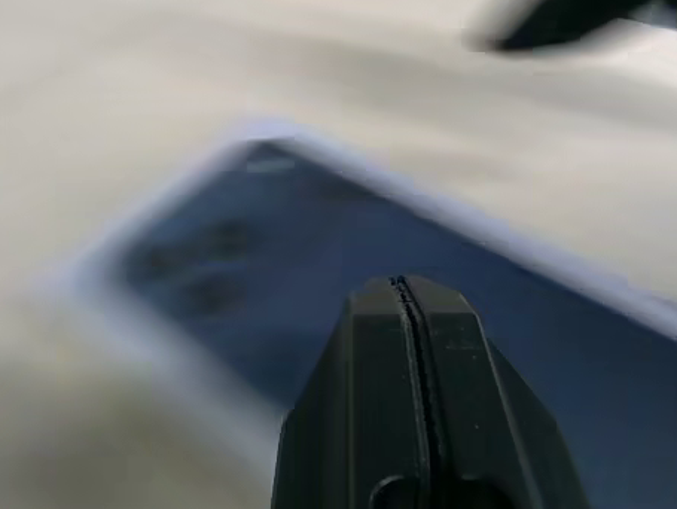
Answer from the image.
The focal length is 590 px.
Given point x=439, y=408 and point x=179, y=307, return the one farther from the camera. Answer in a sentence.

Point x=179, y=307 is further.

What is the depth value of point x=174, y=334? Tell me briefly.

Roughly 16.9 centimeters.

Is point x=301, y=436 less than 2.9 centimeters from the camera?

no

Report the point-to-point distance between point x=179, y=307 and point x=301, y=436. Tell me briefly.

Somewhere around 11.9 centimeters.

Between point x=360, y=374 and point x=439, y=408, how far is it? Tell me briefly.

About 1.0 centimeters apart.

